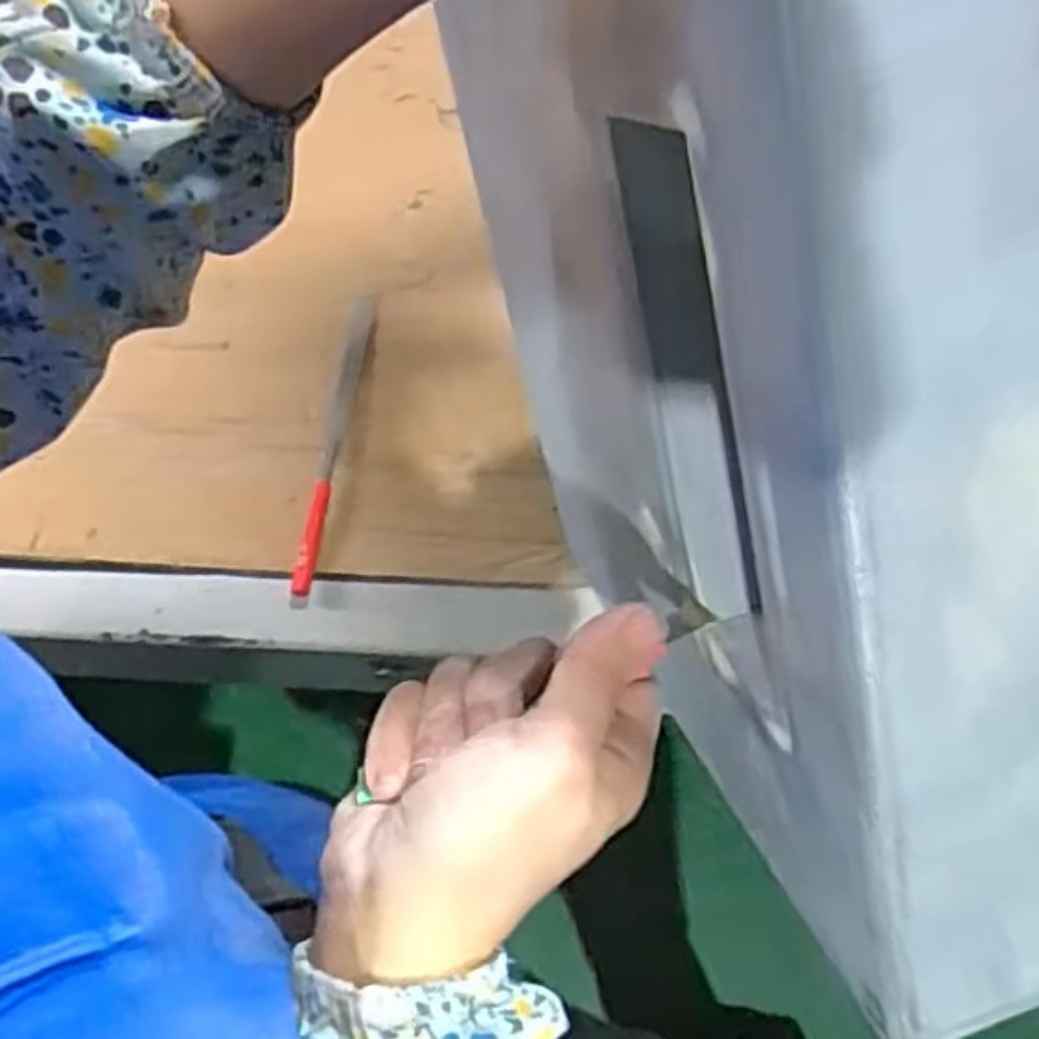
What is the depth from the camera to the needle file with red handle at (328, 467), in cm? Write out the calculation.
Edge pixels: (369, 296), (293, 602)
Real span across the line of sight ≈ 16.3 cm
Span in pixels = √((369 - 293)² + (602 - 296)²) = 315 px
Focal length ≈ 1050 px
Distance from the camera = focal length × real span / span in pixels = 1050 × 16.3 / 315 = 54.3 cm
